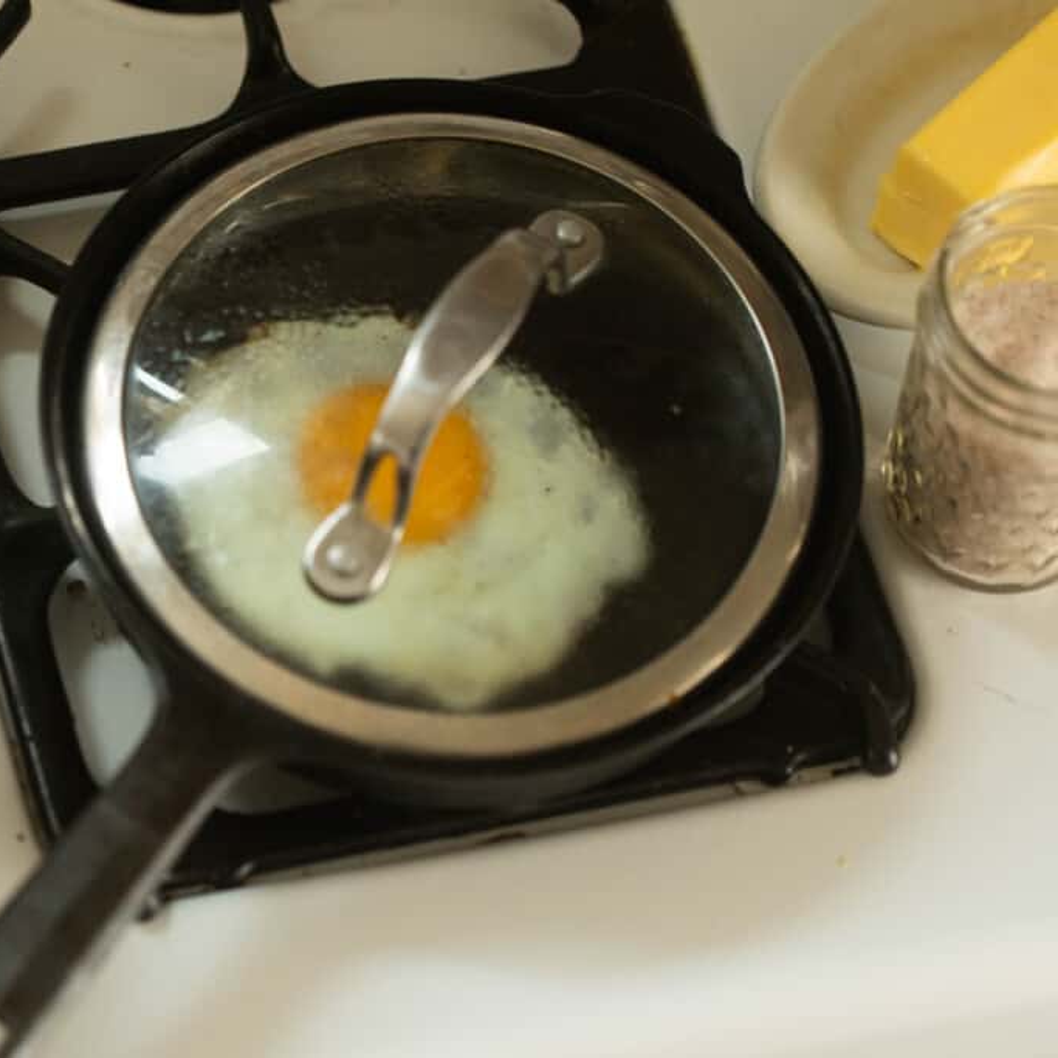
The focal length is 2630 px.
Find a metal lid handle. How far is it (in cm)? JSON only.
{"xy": [443, 384], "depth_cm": 69.3}
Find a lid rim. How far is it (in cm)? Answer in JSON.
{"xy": [397, 716], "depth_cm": 70.7}
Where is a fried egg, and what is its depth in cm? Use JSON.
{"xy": [463, 529], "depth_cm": 74.5}
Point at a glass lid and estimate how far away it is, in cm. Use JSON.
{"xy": [516, 476], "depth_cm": 75.5}
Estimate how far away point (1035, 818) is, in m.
0.740
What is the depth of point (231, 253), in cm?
78.5
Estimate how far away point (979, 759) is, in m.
0.749
